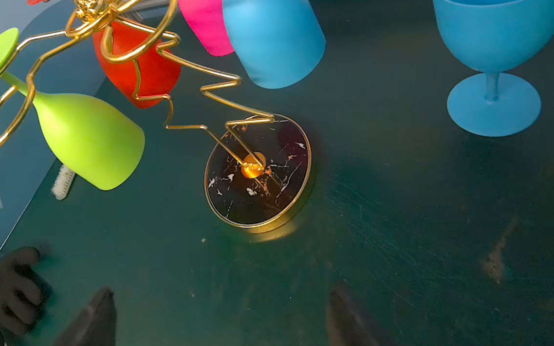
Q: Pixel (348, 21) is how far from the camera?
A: about 51.3 centimetres
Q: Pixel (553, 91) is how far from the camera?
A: about 37.0 centimetres
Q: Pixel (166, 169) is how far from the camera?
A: about 53.9 centimetres
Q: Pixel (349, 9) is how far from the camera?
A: about 52.4 centimetres
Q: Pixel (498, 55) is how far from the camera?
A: about 28.3 centimetres
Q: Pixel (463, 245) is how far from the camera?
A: about 34.6 centimetres
